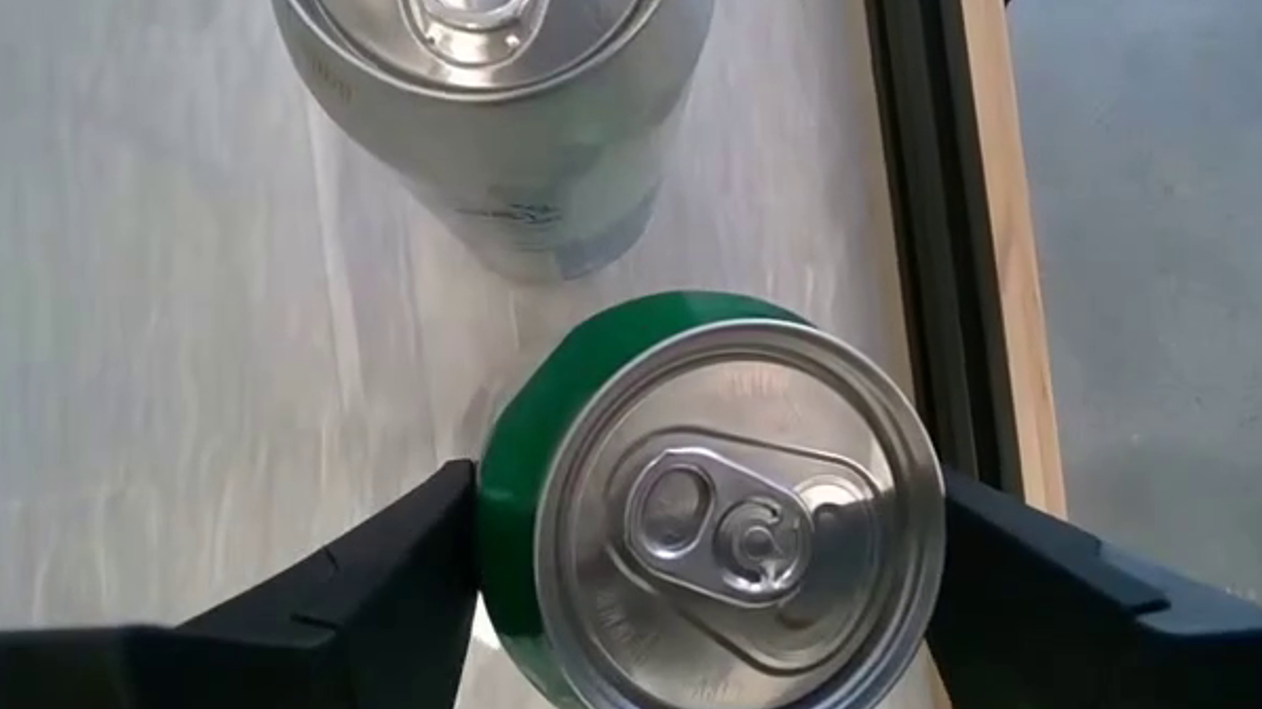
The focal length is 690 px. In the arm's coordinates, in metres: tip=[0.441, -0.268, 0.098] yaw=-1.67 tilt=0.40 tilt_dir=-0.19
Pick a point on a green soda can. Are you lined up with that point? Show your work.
Green soda can: at (720, 543)
Going straight down, the gripper lands at: (690, 489)
Gap right in the image ~ 0.000 m
Gap up in the image ~ -0.003 m
Image right, in the arm's axes = (cos(yaw), sin(yaw)) = (cos(-1.67), sin(-1.67)) = (-0.099, -0.995)
Image up, in the arm's axes = (-sin(yaw), cos(yaw)) = (0.995, -0.099)
Move = gap right * image right + gap up * image up = 0.000 * (-0.099, -0.995) + (-0.003) * (0.995, -0.099) = (-0.003, 0.000) m
Goal = tip + move = (0.441, -0.268) + (-0.003, 0.000) = (0.438, -0.268) m
Distance to move = sqrt((-0.003)**2 + 0.000**2) = 0.003 m
Lined up (within 0.02 m)? 0.003 < 0.02, so yes
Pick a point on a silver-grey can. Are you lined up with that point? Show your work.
Silver-grey can: at (501, 98)
Going straight down, the gripper lands at: (690, 489)
Gap right in the image ~ -0.028 m
Gap up in the image ~ 0.055 m
Image right, in the arm's axes = (cos(yaw), sin(yaw)) = (cos(-1.67), sin(-1.67)) = (-0.099, -0.995)
Image up, in the arm's axes = (-sin(yaw), cos(yaw)) = (0.995, -0.099)
Move = gap right * image right + gap up * image up = -0.028 * (-0.099, -0.995) + 0.055 * (0.995, -0.099) = (0.057, 0.022) m
Goal = tip + move = (0.441, -0.268) + (0.057, 0.022) = (0.498, -0.246) m
Distance to move = sqrt(0.057**2 + 0.022**2) = 0.061 m
Lined up (within 0.02 m)? 0.061 >= 0.02, so no
